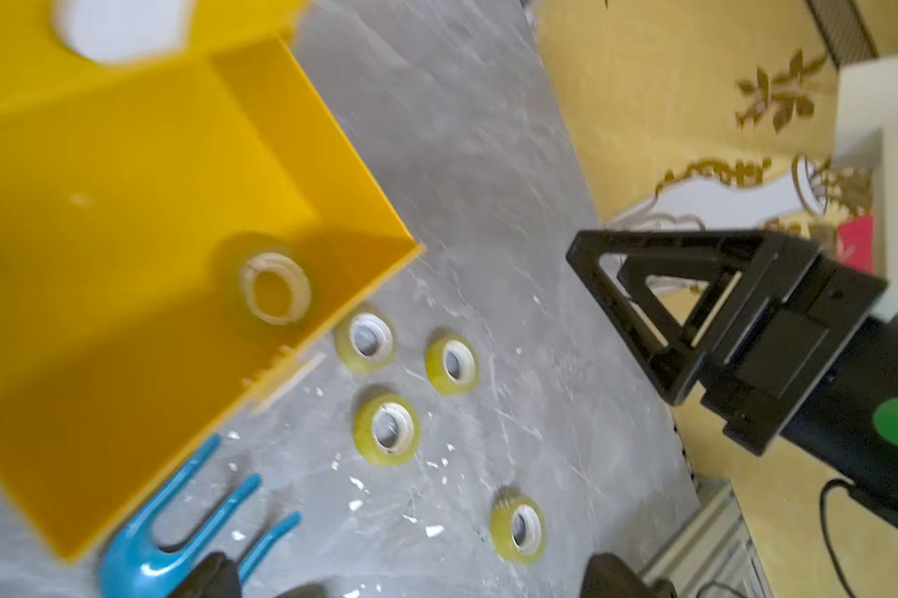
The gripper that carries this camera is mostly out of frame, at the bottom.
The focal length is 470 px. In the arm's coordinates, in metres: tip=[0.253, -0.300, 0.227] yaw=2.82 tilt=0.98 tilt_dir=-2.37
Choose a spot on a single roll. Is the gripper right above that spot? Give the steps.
Single roll: at (271, 287)
Going straight down, the gripper lands at: (189, 531)
Gap right in the image: about 0.009 m
Gap up in the image: about 0.114 m
Image right, in the arm's axes = (cos(yaw), sin(yaw)) = (cos(2.82), sin(2.82)) = (-0.949, 0.316)
Image up, in the arm's axes = (-sin(yaw), cos(yaw)) = (-0.316, -0.949)
Move = gap right * image right + gap up * image up = 0.009 * (-0.949, 0.316) + 0.114 * (-0.316, -0.949) = (-0.045, -0.105) m
Goal = tip + move = (0.253, -0.300) + (-0.045, -0.105) = (0.208, -0.405) m
Length of the move = sqrt((-0.045)^2 + (-0.105)^2) = 0.114 m
Lined up (within 0.02 m)? 0.114 >= 0.02, so no
